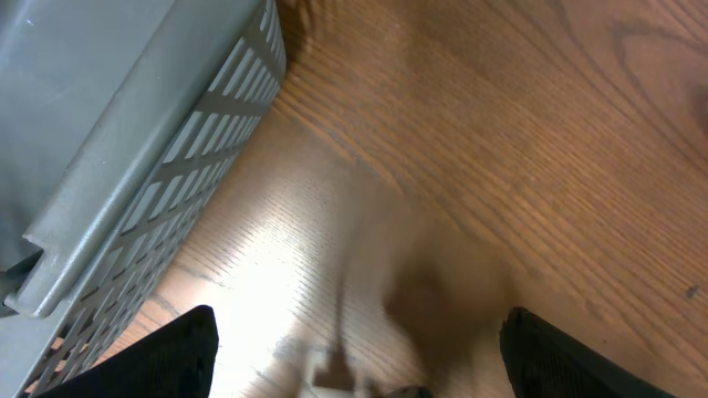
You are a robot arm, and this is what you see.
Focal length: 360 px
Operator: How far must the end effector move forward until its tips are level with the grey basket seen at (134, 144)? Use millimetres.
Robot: about 35 millimetres
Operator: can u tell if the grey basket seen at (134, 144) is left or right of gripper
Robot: left
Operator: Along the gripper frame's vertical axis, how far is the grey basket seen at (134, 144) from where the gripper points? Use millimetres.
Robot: up 39 millimetres
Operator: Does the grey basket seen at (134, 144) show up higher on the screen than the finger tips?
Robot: yes
